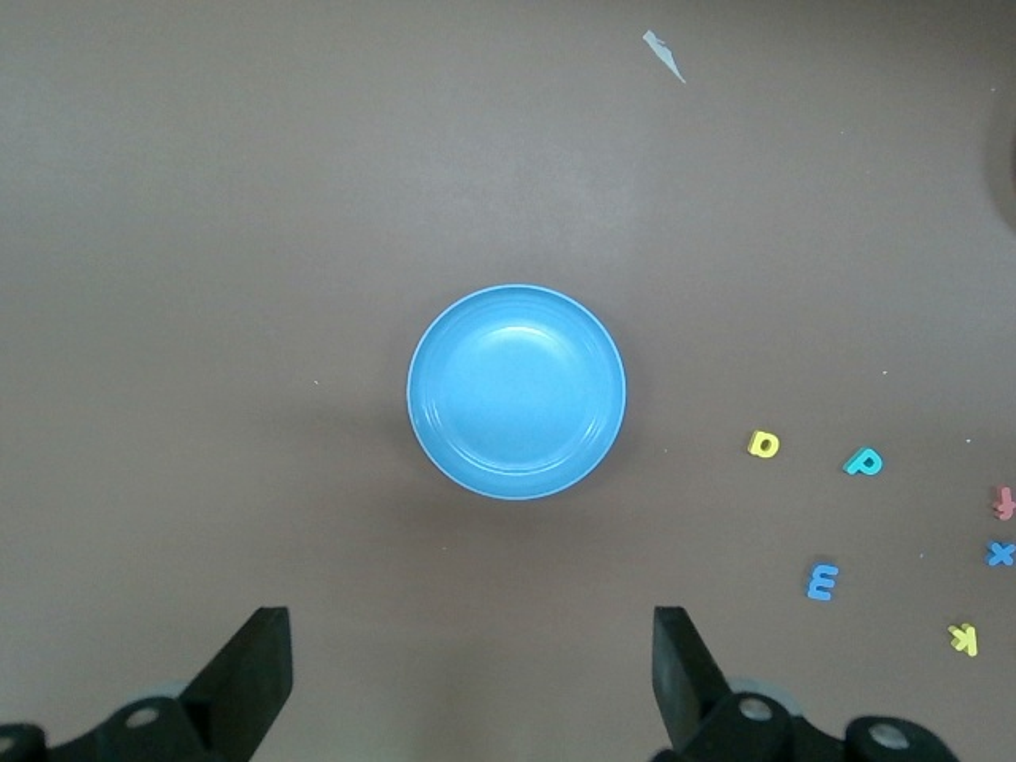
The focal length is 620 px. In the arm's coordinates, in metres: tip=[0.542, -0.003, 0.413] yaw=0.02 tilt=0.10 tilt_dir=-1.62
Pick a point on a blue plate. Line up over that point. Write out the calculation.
Blue plate: at (516, 372)
Spot straight below the gripper: (505, 373)
Offset right in the image ~ 0.011 m
Offset up in the image ~ 0.001 m
Image right, in the arm's axes = (cos(yaw), sin(yaw)) = (cos(0.02), sin(0.02)) = (1.000, 0.020)
Image up, in the arm's axes = (-sin(yaw), cos(yaw)) = (-0.020, 1.000)
Move = offset right * image right + offset up * image up = 0.011 * (1.000, 0.020) + 0.001 * (-0.020, 1.000) = (0.011, 0.001) m
Goal = tip + move = (0.542, -0.003) + (0.011, 0.001) = (0.553, -0.002) m
Length of the move = sqrt(0.011**2 + 0.001**2) = 0.011 m
Lined up before the move (within 0.02 m)? 0.011 < 0.02, so yes
